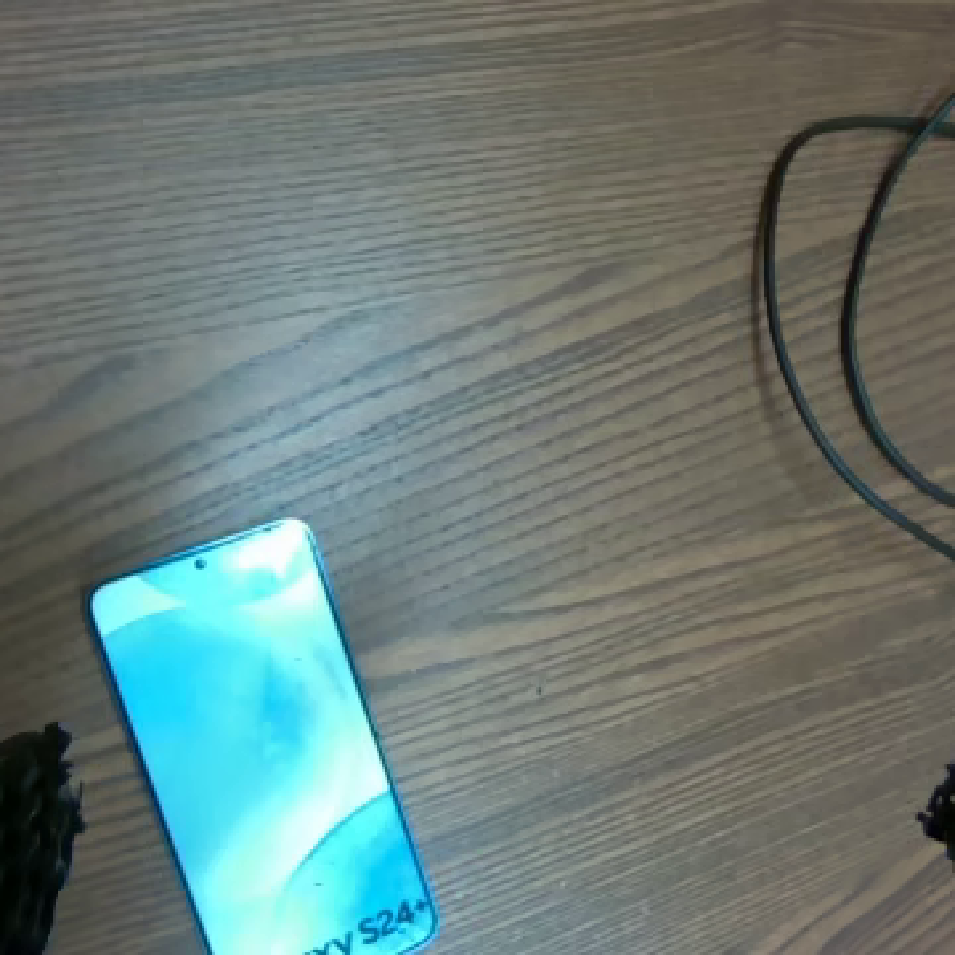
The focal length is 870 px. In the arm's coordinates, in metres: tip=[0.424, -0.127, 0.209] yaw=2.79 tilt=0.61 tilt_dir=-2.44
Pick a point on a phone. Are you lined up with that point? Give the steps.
Phone: at (213, 622)
Spot straight below the gripper: (280, 615)
Error right in the image ≈ -0.021 m
Error up in the image ≈ -0.001 m
Image right, in the arm's axes = (cos(yaw), sin(yaw)) = (cos(2.79), sin(2.79)) = (-0.939, 0.344)
Image up, in the arm's axes = (-sin(yaw), cos(yaw)) = (-0.344, -0.939)
Move = error right · image right + error up · image up = -0.021 · (-0.939, 0.344) + (-0.001) · (-0.344, -0.939) = (0.020, -0.006) m
Target = tip + move = (0.424, -0.127) + (0.020, -0.006) = (0.444, -0.133) m
Length of the move = √(0.020² + (-0.006)²) = 0.021 m
Lined up (within 0.02 m)? 0.021 ≥ 0.02, so no
